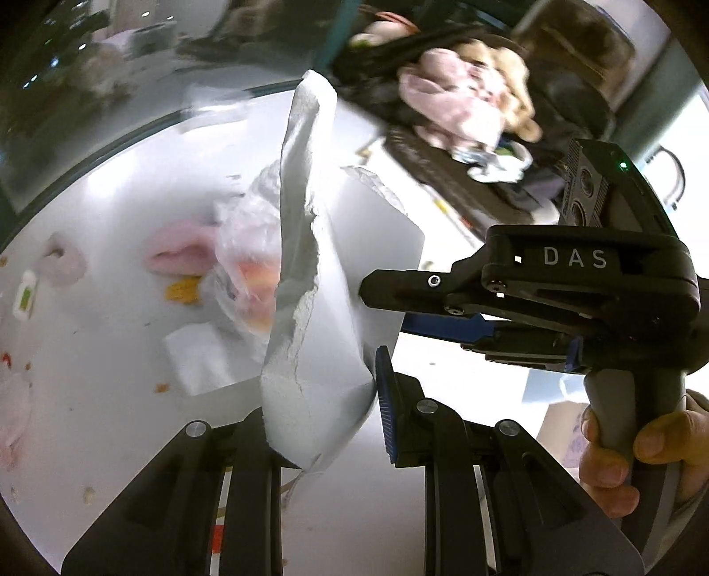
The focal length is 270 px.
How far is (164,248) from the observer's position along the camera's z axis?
0.248 meters

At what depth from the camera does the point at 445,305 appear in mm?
97

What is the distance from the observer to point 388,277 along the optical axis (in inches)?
4.52

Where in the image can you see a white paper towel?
(310, 310)

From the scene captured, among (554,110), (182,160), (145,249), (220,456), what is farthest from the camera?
(554,110)

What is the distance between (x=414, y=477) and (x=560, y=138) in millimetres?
739

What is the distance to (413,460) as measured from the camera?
0.063 m

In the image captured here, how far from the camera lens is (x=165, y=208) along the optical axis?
0.980 feet

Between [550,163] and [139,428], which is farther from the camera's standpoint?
[550,163]

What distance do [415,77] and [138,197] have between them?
2.009ft

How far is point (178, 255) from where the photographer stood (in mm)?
257

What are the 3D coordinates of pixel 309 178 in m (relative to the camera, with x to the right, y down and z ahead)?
(-0.014, -0.036, 0.084)

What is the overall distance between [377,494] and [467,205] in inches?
19.74

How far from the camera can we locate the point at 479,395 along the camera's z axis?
13.03 inches

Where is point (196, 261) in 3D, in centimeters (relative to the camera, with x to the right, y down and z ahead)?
(-17.0, -3.0, 26.4)

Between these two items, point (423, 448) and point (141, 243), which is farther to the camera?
point (141, 243)

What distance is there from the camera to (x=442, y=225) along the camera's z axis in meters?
0.476

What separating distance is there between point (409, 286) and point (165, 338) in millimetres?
258
